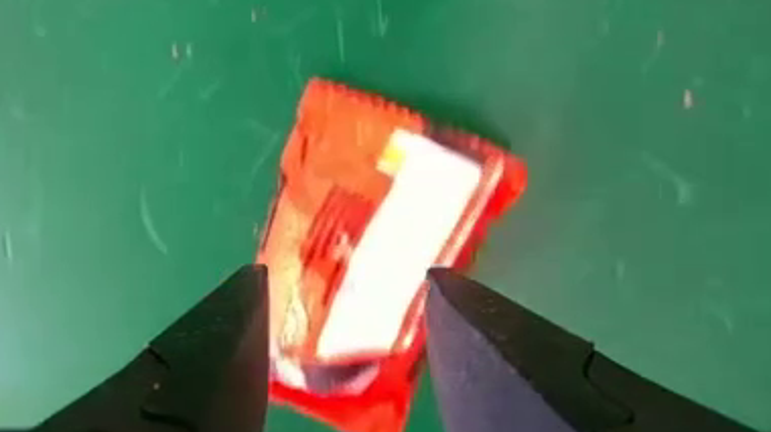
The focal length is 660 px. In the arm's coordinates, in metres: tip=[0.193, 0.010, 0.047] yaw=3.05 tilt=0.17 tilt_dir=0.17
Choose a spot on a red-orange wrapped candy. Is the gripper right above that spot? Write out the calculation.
Red-orange wrapped candy: at (390, 216)
Going straight down, the gripper lands at: (365, 201)
Error right in the picture ≈ 0.006 m
Error up in the picture ≈ -0.003 m
Picture right, in the arm's axes = (cos(yaw), sin(yaw)) = (cos(3.05), sin(3.05)) = (-0.996, 0.091)
Picture up, in the arm's axes = (-sin(yaw), cos(yaw)) = (-0.091, -0.996)
Move = error right * picture right + error up * picture up = 0.006 * (-0.996, 0.091) + (-0.003) * (-0.091, -0.996) = (-0.006, 0.004) m
Target = tip + move = (0.193, 0.010) + (-0.006, 0.004) = (0.187, 0.014) m
Distance to move = sqrt((-0.006)^2 + 0.004^2) = 0.007 m
Lined up (within 0.02 m)? 0.007 < 0.02, so yes
